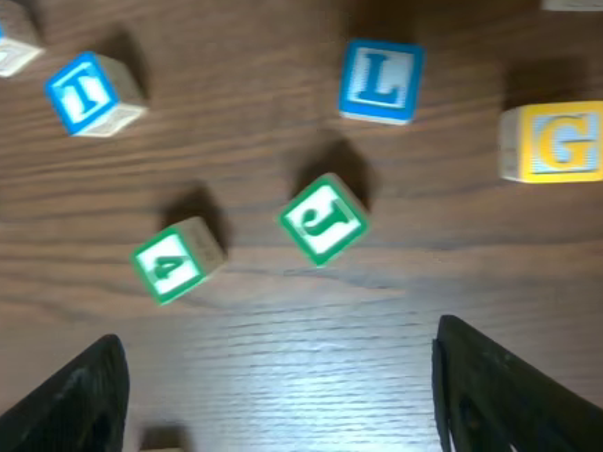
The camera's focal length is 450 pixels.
[request] How far forward of the tool tip is the blue-edged block at (93,91), along the tool axis?
[a] 9.2cm
[b] 14.3cm
[c] 5.9cm
[reply] b
[request] How far forward of the tool tip is the cube at (556,133), along the tool axis?
[a] 6.4cm
[b] 9.4cm
[c] 3.0cm
[d] 4.4cm
[reply] b
[request] Do you need to move left to be aligned with the cube at (556,133)?
[a] Yes
[b] No
[reply] b
[request] Alignment to the blue-edged block at (93,91), two components please: lateral and vertical.
[a] left 8.4cm; up 3.0cm
[b] right 8.4cm; down 3.0cm
[c] right 8.4cm; up 3.0cm
[d] left 8.4cm; down 3.0cm
[reply] a
[request] The cube at (556,133): how far above or below the gripper axis, as the wrist camera sees it?
[a] down 2.4cm
[b] up 2.4cm
[reply] b
